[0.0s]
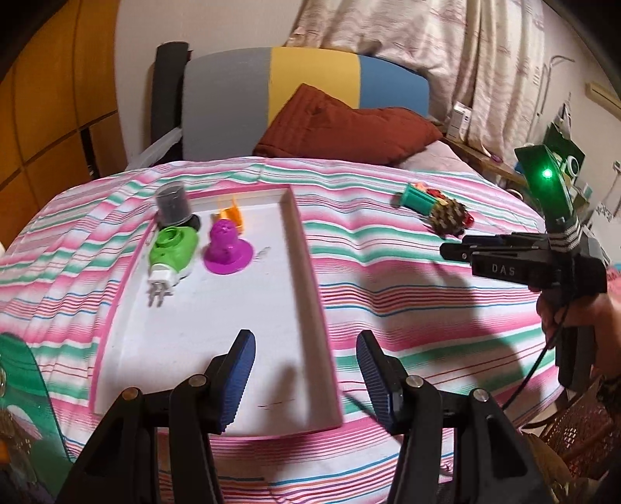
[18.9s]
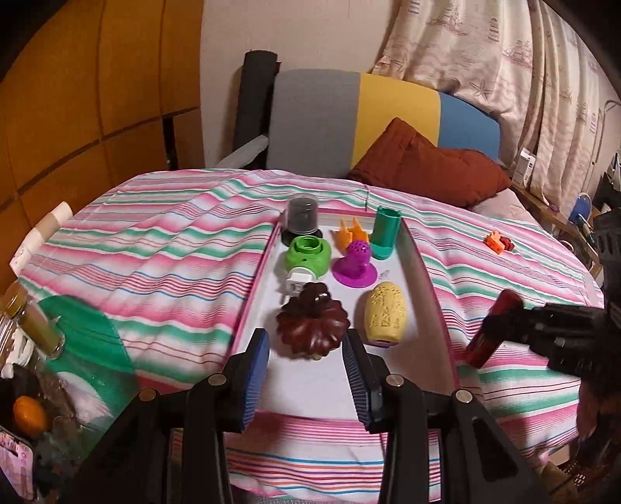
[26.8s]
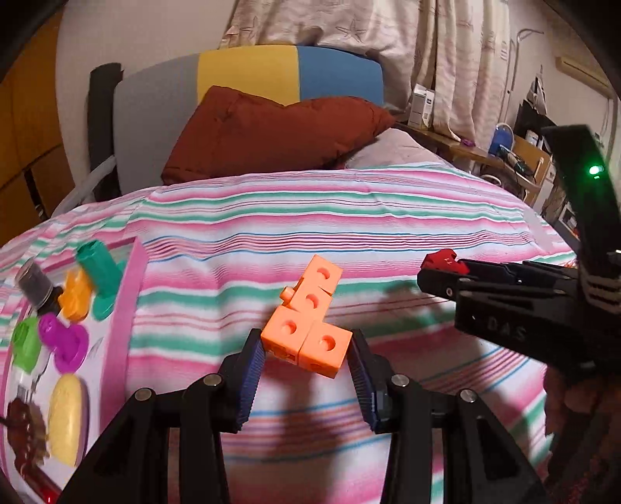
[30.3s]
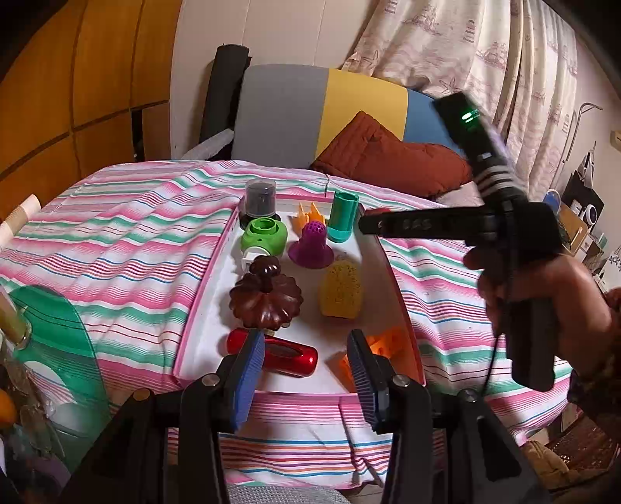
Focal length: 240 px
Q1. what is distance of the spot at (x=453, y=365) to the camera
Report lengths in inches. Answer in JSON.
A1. {"answer_in": 8.2}

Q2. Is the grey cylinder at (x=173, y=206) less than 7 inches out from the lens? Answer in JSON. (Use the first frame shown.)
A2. {"answer": false}

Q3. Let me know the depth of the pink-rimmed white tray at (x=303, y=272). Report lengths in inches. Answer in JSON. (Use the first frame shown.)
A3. {"answer_in": 9.0}

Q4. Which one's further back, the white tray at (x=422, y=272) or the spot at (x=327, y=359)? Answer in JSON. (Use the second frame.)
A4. {"answer": "white tray at (x=422, y=272)"}

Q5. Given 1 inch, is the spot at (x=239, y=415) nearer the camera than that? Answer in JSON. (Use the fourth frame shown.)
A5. {"answer": false}

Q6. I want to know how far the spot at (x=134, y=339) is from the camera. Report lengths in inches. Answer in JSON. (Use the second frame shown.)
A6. {"answer_in": 7.9}

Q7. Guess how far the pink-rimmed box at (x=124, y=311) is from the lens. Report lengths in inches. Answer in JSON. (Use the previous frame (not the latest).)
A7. {"answer_in": 6.0}

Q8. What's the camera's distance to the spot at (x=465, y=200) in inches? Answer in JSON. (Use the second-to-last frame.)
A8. {"answer_in": 15.6}

